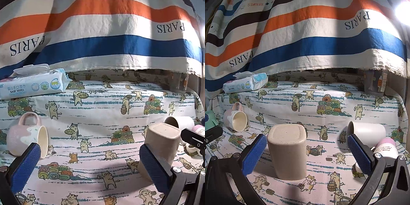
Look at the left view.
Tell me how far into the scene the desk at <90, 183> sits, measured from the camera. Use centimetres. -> 18.3 centimetres
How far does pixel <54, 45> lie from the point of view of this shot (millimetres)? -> 295 millimetres
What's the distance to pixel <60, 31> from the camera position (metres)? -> 0.284 metres
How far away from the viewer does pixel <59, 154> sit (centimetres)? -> 26.5 centimetres
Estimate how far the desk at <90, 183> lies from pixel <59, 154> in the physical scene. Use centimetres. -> 12.2 centimetres
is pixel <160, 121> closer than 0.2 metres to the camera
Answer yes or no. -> no
